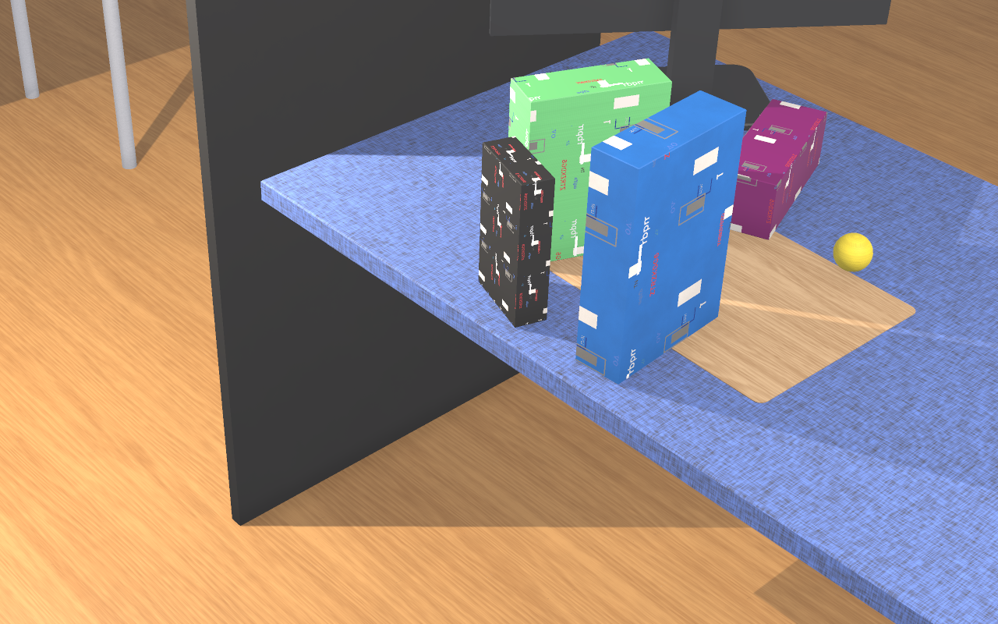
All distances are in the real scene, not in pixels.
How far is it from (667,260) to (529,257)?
145 millimetres

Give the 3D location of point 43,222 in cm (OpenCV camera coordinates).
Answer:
(-84.1, -16.5, 287.9)

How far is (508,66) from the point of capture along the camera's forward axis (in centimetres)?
219.6

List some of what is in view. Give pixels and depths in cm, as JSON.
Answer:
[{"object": "box", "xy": [515, 230], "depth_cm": 154.9}]

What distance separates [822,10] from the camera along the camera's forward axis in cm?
198.1

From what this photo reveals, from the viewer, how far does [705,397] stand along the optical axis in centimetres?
152.5

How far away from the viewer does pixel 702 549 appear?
2.227m

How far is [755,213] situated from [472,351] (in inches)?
30.68

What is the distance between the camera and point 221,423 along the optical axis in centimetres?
242.3

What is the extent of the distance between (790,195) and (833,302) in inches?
7.41

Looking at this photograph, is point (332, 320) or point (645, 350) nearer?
point (645, 350)

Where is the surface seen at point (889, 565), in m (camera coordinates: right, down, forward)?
(0.335, 0.218, 1.341)

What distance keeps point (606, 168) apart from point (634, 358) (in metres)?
0.213

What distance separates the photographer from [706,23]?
6.361 ft

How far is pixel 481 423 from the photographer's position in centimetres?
244.3

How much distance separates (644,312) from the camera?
1.513 m

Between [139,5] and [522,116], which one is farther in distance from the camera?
[139,5]

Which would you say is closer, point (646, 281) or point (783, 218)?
point (646, 281)
